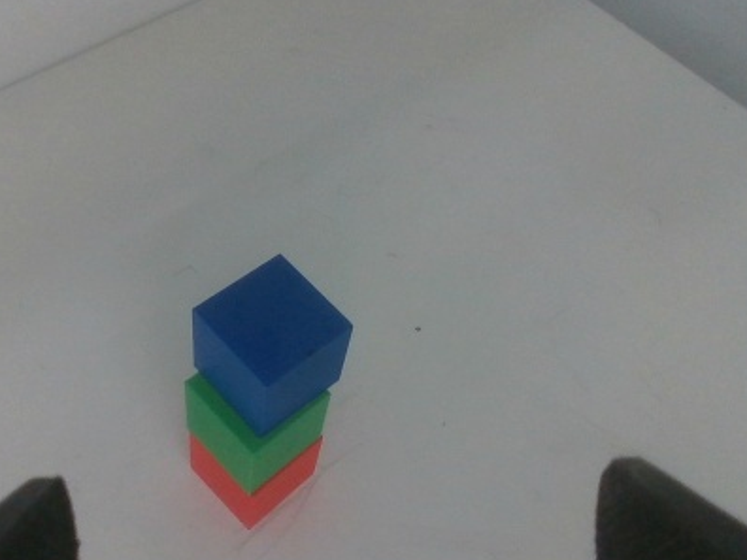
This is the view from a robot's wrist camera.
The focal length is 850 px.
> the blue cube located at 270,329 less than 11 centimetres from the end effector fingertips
No
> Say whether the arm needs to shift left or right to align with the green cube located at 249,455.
left
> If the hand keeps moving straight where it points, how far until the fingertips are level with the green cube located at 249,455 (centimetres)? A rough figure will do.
24
